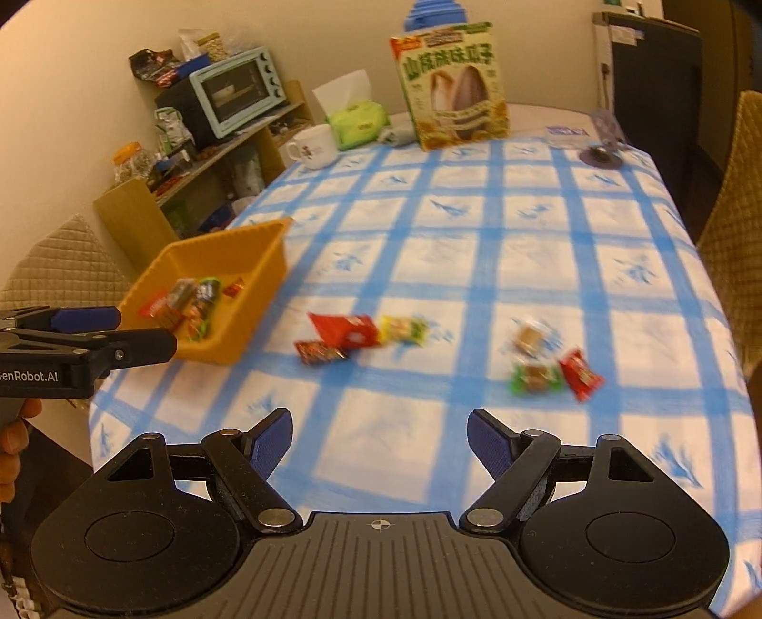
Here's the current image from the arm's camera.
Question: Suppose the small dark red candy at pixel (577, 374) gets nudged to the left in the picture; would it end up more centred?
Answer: yes

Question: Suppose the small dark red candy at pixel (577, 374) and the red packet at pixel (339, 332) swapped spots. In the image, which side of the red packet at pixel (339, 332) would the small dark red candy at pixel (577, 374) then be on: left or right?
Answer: left

